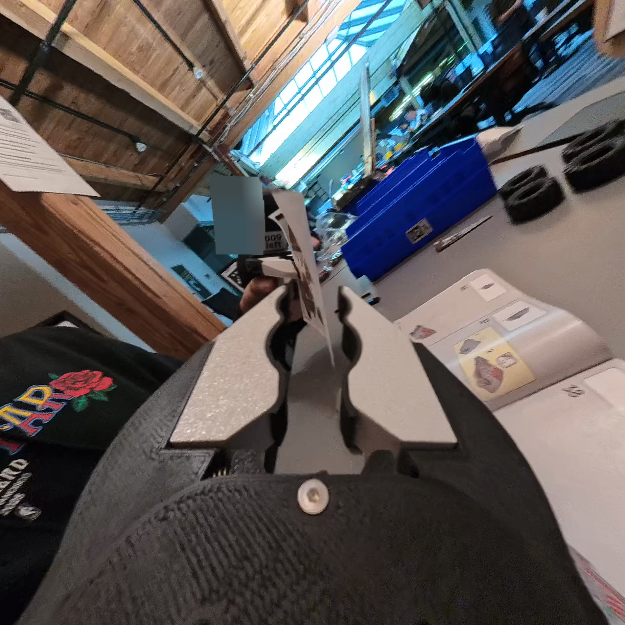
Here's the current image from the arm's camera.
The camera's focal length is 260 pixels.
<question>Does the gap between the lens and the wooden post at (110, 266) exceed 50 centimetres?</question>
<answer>yes</answer>
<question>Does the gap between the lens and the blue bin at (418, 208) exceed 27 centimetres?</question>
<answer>yes</answer>
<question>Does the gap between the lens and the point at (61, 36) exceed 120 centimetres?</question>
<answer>yes</answer>
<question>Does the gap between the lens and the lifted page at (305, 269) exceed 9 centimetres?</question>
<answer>yes</answer>
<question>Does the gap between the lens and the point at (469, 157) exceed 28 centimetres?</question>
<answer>yes</answer>
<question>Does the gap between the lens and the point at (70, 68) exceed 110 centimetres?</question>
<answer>yes</answer>
